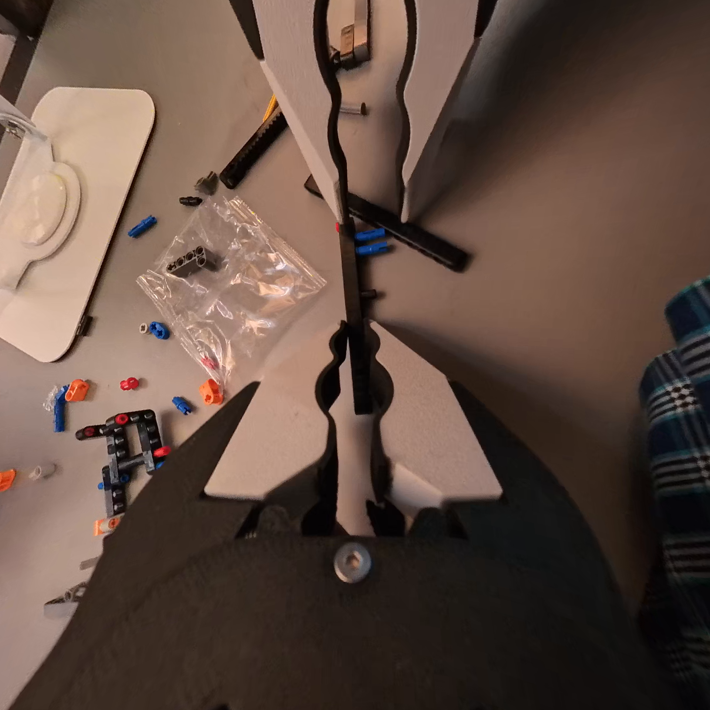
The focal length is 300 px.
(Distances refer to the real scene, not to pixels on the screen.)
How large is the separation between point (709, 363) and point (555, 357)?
0.056 m

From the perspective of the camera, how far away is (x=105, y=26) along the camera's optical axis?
0.266 m

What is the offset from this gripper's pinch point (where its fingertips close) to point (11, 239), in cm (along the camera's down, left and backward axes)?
(-8.6, 30.2, -11.0)

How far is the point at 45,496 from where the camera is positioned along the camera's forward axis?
21.8 centimetres

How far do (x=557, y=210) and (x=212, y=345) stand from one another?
0.196 m

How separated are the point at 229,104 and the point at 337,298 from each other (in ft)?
0.553

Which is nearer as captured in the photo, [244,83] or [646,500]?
[646,500]

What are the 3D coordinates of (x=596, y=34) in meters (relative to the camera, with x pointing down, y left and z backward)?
(-0.148, -0.111, -0.137)

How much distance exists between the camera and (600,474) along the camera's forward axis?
0.387ft

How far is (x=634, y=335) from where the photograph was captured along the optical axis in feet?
0.393

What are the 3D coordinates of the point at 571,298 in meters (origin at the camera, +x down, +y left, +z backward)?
(-0.024, -0.093, -0.128)

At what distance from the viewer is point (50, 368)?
9.22 inches

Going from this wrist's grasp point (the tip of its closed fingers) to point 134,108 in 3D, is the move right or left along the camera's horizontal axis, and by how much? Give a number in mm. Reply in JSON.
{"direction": "left", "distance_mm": 174}

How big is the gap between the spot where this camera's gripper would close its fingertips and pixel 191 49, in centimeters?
26.0

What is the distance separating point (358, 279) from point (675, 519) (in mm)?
143

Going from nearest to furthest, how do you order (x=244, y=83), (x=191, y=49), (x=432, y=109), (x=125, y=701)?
(x=125, y=701)
(x=432, y=109)
(x=244, y=83)
(x=191, y=49)

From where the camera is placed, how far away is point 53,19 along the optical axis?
298 millimetres

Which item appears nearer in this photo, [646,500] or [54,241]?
[646,500]

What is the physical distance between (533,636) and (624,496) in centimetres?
10.9

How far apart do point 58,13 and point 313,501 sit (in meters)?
0.521

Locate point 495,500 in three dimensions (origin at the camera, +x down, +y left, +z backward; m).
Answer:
(0.030, -0.029, -0.062)

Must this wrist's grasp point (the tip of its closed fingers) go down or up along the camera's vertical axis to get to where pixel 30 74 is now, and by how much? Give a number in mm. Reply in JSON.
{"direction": "up", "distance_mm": 266}

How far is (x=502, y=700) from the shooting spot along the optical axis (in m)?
0.037

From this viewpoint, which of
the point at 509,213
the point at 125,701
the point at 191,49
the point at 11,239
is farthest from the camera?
the point at 11,239

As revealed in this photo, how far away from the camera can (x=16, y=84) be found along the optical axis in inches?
12.06

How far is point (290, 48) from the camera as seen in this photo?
3.87 inches
